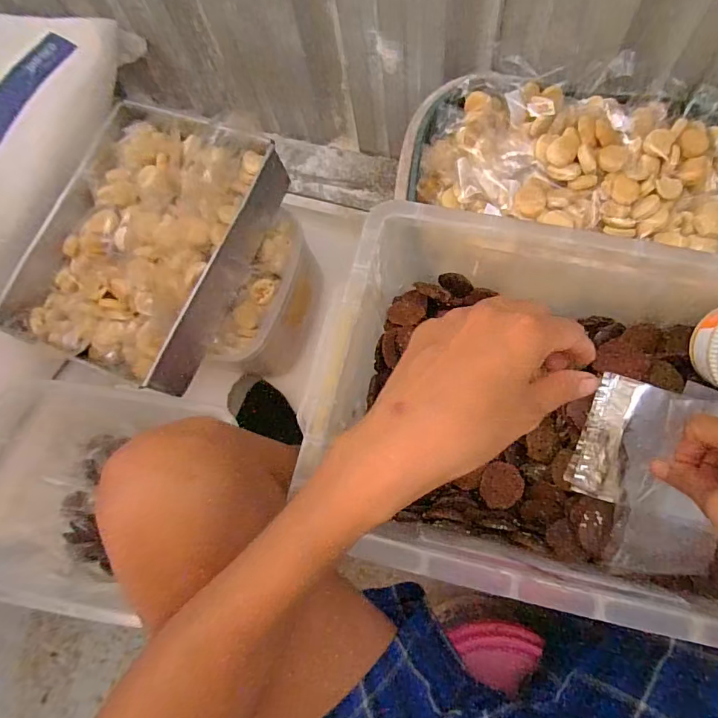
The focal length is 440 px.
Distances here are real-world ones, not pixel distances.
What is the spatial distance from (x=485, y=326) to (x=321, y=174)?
26.96 inches

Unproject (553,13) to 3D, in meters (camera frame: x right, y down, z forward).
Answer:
(0.219, -0.382, 0.486)

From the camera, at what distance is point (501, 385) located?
18.3cm

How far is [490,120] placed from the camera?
1.701 feet

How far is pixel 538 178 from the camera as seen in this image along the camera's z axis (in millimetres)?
475

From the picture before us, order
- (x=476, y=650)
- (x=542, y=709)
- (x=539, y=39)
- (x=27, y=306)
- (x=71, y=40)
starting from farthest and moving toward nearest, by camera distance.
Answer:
1. (x=71, y=40)
2. (x=27, y=306)
3. (x=539, y=39)
4. (x=476, y=650)
5. (x=542, y=709)

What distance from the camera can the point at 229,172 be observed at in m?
0.561

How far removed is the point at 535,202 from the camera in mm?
472

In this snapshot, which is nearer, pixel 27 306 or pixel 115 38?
pixel 27 306

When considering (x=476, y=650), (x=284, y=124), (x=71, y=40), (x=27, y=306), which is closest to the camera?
(x=476, y=650)

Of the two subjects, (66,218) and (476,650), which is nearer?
(476,650)

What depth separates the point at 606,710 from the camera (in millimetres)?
352

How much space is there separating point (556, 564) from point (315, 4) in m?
0.707

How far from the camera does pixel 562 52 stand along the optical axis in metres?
0.507

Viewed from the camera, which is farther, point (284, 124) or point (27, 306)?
point (284, 124)

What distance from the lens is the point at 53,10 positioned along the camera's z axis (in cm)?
76.3

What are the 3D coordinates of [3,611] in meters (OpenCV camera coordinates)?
(-0.592, 0.429, 0.787)

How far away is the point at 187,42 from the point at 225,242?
402mm

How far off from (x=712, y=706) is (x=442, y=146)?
58.7 centimetres

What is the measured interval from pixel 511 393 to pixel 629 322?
313mm

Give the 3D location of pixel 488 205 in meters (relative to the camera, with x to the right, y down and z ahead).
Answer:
(0.148, -0.169, 0.485)

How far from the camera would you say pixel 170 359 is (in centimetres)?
52.4

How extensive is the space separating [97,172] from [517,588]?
661 millimetres
